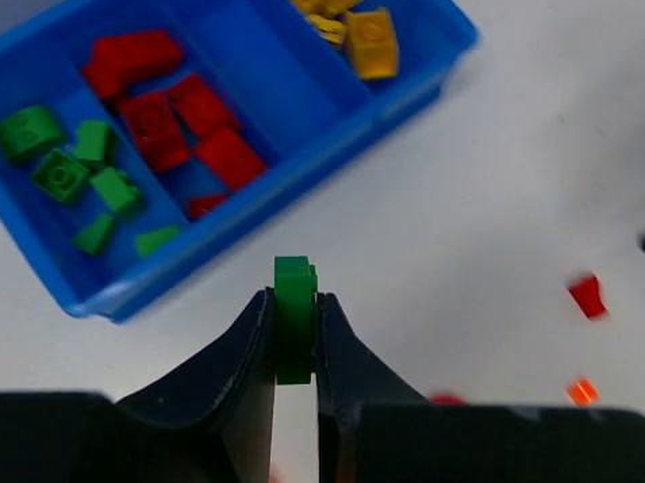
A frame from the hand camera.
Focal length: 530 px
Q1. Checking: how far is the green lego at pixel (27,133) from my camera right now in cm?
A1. 40.4 centimeters

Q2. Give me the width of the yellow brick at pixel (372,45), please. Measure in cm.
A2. 4.1 centimeters

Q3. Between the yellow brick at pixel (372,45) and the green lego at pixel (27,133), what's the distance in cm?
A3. 27.8 centimeters

